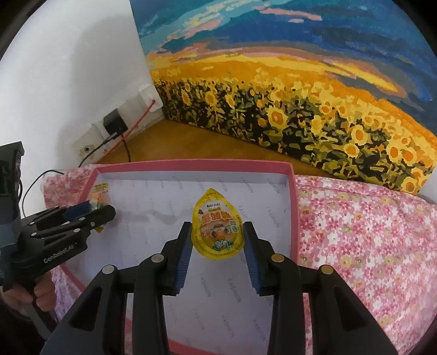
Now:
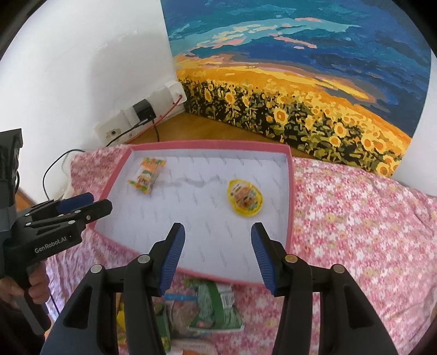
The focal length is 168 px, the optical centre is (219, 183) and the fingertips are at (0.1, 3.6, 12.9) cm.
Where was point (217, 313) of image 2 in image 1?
out of view
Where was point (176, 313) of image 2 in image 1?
out of view
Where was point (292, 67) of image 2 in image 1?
[290, 49]
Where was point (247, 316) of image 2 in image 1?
out of view
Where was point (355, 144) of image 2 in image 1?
[378, 154]
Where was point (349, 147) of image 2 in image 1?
[370, 157]
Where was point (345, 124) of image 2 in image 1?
[366, 126]
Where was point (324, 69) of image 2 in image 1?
[335, 49]
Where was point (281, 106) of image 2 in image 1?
[277, 104]
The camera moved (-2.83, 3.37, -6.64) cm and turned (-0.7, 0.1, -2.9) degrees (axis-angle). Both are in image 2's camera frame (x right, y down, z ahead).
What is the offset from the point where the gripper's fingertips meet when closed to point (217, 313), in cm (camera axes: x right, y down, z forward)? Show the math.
Match in image 1: out of view, so can't triangulate
Estimated depth ≈ 11.7 cm
Right of the camera ≈ -0.2 cm
Down from the camera ≈ 11.6 cm
Offset = (right, down, depth) − fingertips = (-0.2, 11.6, 11.7) − (0.1, 3.6, 12.9) = (-0.3, 8.0, -1.2) cm
If I closed now, would that point be between the fingertips? no
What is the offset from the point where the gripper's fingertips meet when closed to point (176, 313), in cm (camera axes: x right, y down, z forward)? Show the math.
Match in image 1: out of view, so can't triangulate
Estimated depth ≈ 13.2 cm
Right of the camera ≈ -4.5 cm
Down from the camera ≈ 13.6 cm
Offset = (right, down, depth) − fingertips = (-4.5, 13.6, 13.2) − (0.1, 3.6, 12.9) = (-4.6, 10.0, 0.3) cm
If I closed now, would that point be between the fingertips? no
